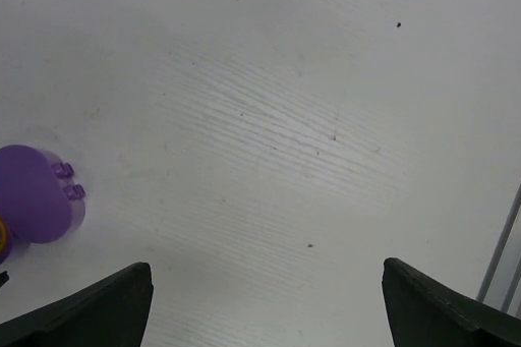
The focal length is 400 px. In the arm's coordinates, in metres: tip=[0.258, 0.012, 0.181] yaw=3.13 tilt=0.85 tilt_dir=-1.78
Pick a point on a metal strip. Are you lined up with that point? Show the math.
Metal strip: at (501, 291)
Spot straight below the gripper: (229, 234)
Error right in the picture: about 0.249 m
Error up in the picture: about -0.062 m
Picture right, in the arm's axes = (cos(yaw), sin(yaw)) = (cos(3.13), sin(3.13)) = (-1.000, 0.012)
Picture up, in the arm's axes = (-sin(yaw), cos(yaw)) = (-0.012, -1.000)
Move = error right * picture right + error up * picture up = 0.249 * (-1.000, 0.012) + (-0.062) * (-0.012, -1.000) = (-0.248, 0.065) m
Target = tip + move = (0.258, 0.012) + (-0.248, 0.065) = (0.010, 0.077) m
Distance to move = sqrt((-0.248)^2 + 0.065^2) = 0.256 m
Lined up (within 0.02 m)? 0.256 >= 0.02, so no
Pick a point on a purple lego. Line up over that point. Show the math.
Purple lego: at (24, 199)
Spot straight below the gripper: (229, 234)
Error right in the picture: about -0.128 m
Error up in the picture: about 0.029 m
Picture right, in the arm's axes = (cos(yaw), sin(yaw)) = (cos(3.13), sin(3.13)) = (-1.000, 0.012)
Picture up, in the arm's axes = (-sin(yaw), cos(yaw)) = (-0.012, -1.000)
Move = error right * picture right + error up * picture up = -0.128 * (-1.000, 0.012) + 0.029 * (-0.012, -1.000) = (0.128, -0.031) m
Target = tip + move = (0.258, 0.012) + (0.128, -0.031) = (0.386, -0.019) m
Distance to move = sqrt(0.128^2 + (-0.031)^2) = 0.132 m
Lined up before moving (within 0.02 m)? 0.132 >= 0.02, so no
